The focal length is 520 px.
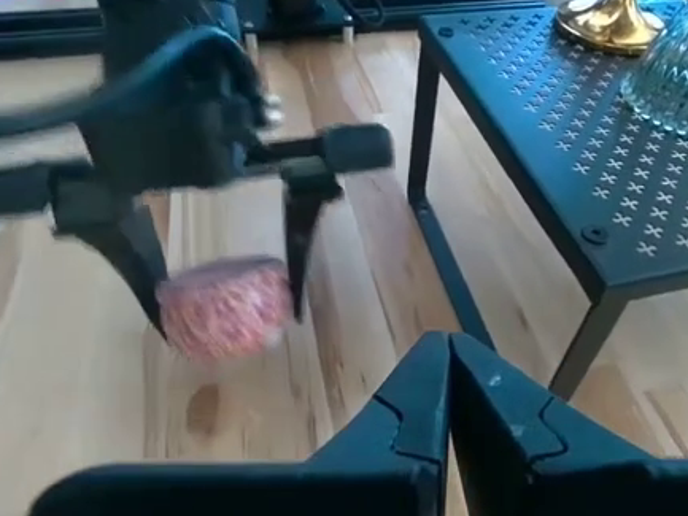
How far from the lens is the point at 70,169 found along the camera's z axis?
0.248 m

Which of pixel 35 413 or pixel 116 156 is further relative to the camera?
pixel 35 413

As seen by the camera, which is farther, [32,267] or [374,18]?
[374,18]

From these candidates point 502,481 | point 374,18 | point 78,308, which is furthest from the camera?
point 374,18

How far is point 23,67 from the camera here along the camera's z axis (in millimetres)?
559

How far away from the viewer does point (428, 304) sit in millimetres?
330

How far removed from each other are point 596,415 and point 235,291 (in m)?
0.204

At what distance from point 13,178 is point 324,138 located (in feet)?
0.444

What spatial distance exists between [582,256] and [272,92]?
41.0cm

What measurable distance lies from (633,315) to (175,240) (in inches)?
12.35

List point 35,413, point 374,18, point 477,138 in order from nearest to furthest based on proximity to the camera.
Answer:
point 35,413 < point 477,138 < point 374,18

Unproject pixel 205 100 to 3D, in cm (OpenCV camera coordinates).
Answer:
(-4.7, -5.4, 18.6)

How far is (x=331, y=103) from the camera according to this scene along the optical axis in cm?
50.0

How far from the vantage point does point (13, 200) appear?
0.240 m

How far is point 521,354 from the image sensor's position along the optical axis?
299 mm

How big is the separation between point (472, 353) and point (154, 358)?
0.260 metres

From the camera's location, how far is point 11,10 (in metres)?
0.627

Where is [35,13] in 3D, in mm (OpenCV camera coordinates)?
(-324, -259, 588)

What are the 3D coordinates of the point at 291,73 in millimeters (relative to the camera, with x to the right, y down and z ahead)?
(-52, -189, 543)

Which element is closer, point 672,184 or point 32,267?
point 672,184

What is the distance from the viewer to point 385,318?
32.3cm

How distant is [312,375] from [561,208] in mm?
172

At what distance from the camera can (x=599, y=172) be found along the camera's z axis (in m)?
0.201
